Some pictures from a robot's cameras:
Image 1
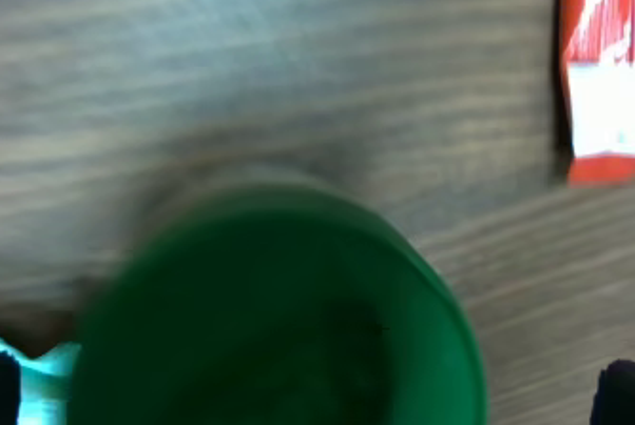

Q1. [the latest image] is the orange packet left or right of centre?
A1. right

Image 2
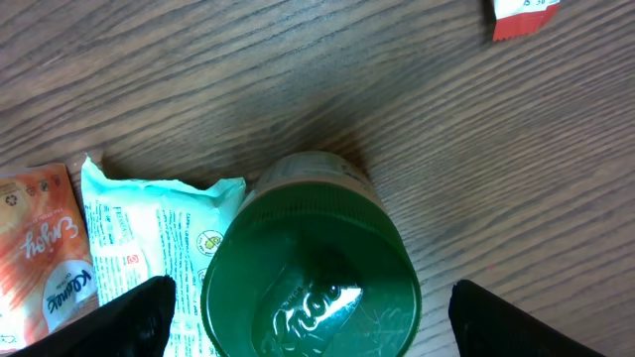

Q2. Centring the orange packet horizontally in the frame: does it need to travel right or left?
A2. right

